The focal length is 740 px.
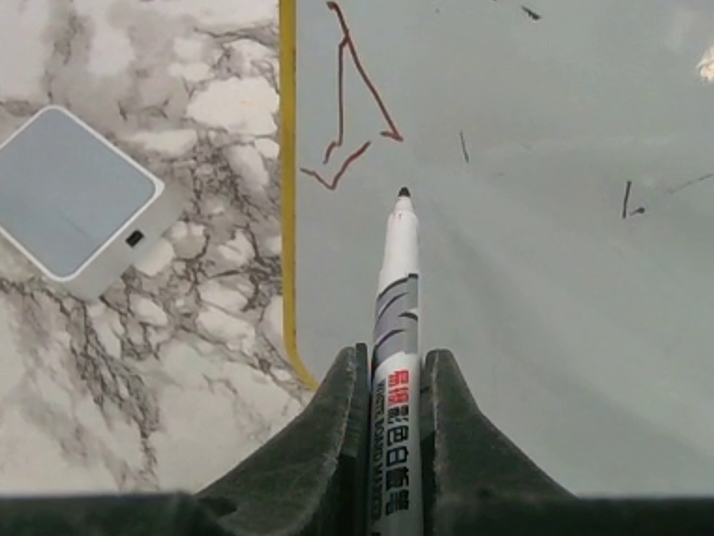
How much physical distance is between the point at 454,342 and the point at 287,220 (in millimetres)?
75

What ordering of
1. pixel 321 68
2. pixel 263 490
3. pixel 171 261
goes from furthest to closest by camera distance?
pixel 171 261 > pixel 321 68 > pixel 263 490

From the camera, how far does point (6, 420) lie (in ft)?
1.182

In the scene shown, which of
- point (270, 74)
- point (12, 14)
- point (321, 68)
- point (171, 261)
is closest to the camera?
point (321, 68)

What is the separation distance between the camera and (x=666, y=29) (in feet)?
0.433

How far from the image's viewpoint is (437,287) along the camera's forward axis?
0.718ft

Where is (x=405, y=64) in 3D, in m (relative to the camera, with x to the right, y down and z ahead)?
(0.013, -0.051, 0.185)

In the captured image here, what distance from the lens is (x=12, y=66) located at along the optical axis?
1.569 feet

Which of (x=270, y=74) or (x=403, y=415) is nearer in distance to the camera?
(x=403, y=415)

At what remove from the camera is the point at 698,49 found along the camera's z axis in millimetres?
130

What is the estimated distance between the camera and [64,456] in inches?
13.56

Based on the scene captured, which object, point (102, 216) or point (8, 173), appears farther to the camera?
point (8, 173)

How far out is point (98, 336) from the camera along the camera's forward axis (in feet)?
1.213

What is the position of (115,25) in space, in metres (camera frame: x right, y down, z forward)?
(-0.149, -0.151, 0.475)

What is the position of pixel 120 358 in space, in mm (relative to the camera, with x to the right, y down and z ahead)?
(-111, 43, 361)

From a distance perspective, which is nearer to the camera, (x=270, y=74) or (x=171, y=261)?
(x=171, y=261)

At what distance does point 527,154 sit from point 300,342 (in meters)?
0.151

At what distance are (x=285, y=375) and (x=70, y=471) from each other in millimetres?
104

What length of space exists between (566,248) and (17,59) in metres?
0.421

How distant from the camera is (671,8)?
0.130 metres

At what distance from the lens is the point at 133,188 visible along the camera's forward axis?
379 millimetres

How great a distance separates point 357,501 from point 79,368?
11.79 inches
